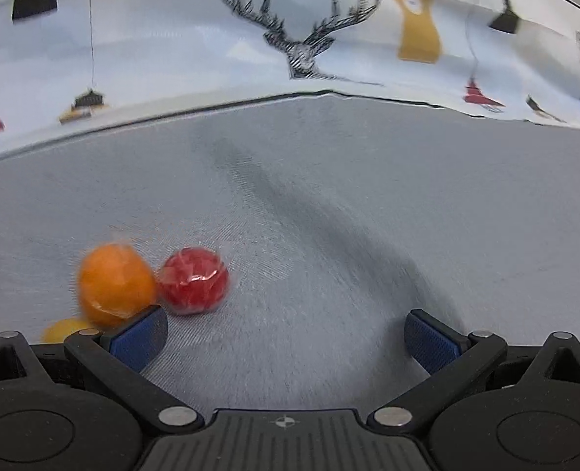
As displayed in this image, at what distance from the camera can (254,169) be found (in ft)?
0.75

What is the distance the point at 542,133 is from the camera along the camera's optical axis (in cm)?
36.0

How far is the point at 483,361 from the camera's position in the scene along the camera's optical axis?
0.07 m

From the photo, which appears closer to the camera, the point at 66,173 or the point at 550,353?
the point at 550,353

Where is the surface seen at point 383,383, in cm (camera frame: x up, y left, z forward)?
(-5.8, -3.6, 13.2)

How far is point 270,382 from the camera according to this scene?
132mm

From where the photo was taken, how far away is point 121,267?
0.14 m

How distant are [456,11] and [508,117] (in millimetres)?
155

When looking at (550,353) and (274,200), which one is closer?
(550,353)

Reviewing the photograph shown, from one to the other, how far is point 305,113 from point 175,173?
0.403ft

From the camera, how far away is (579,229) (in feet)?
0.72

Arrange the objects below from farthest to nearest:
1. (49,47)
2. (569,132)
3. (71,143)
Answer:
(569,132) → (49,47) → (71,143)

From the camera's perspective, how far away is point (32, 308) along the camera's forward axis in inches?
5.63

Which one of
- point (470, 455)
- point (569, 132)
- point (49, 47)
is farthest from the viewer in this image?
point (569, 132)

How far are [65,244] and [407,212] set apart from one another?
19.6 cm

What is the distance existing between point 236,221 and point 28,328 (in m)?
0.12

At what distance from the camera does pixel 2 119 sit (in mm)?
271

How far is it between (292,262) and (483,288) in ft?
0.32

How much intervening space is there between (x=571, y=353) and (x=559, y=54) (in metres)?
0.62

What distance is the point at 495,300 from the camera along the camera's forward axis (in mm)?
161

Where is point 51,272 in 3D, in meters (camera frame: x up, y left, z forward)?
(-0.020, 0.123, 0.160)

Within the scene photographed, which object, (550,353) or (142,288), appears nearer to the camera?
(550,353)

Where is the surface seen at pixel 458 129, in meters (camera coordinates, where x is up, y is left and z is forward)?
(0.099, -0.160, 0.312)
